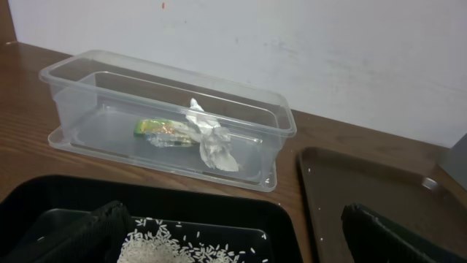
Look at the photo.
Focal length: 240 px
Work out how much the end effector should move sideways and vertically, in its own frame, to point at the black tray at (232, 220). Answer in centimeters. Left: 0.3cm / down: 14.2cm.
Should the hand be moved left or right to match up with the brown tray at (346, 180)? Right.
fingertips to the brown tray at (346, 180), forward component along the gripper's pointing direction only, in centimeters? 26.4cm.
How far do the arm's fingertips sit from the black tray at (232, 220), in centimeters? 19.4cm.
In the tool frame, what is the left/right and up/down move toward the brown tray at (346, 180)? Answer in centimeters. Right: 19.4cm / down: 18.6cm.
